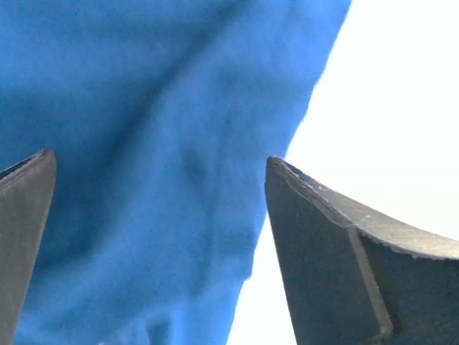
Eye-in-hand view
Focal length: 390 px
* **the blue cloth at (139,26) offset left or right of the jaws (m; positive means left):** +0.01
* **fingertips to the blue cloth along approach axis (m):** 0.05
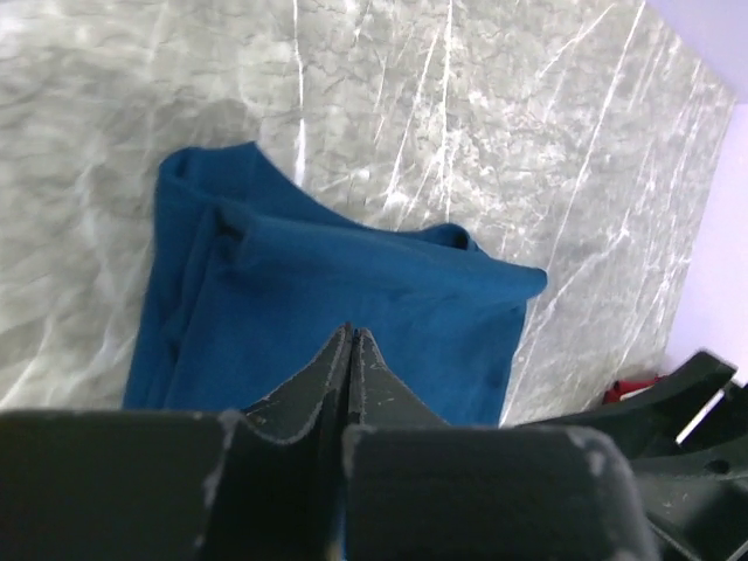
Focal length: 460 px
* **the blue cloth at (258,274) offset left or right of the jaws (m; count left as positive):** +0.04
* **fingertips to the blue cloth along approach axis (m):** 0.05
